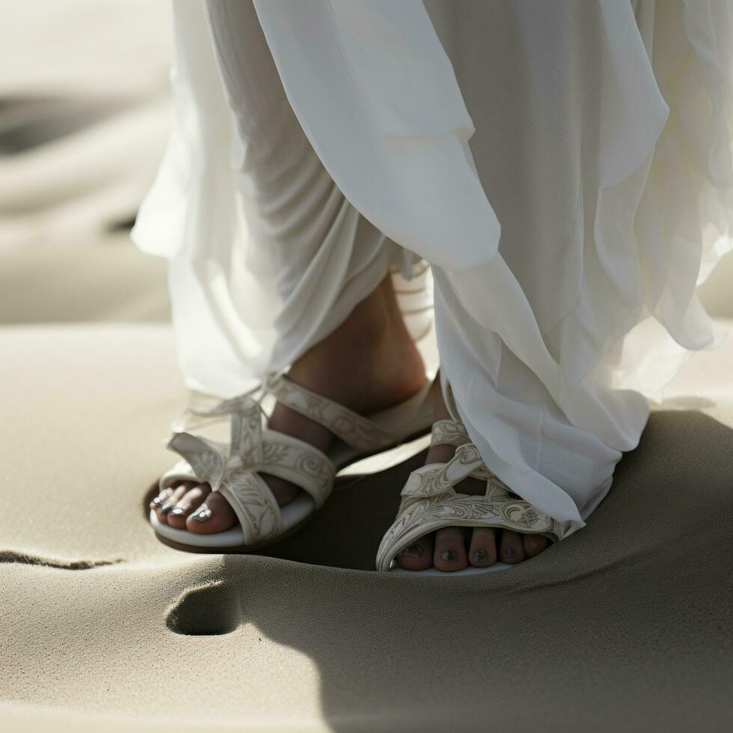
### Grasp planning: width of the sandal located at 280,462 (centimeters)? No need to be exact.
8

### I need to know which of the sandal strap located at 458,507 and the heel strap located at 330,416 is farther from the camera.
heel strap

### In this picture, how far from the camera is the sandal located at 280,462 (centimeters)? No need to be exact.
83

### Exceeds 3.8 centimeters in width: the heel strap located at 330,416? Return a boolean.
false

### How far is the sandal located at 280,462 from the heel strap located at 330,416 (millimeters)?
58

